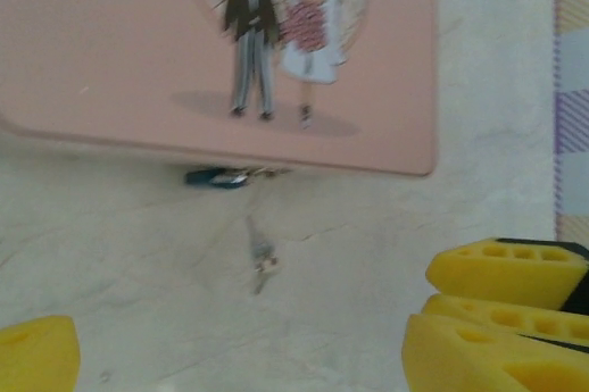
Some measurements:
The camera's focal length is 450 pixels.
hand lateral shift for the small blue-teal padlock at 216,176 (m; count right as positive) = -0.011
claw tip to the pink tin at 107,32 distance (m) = 0.113
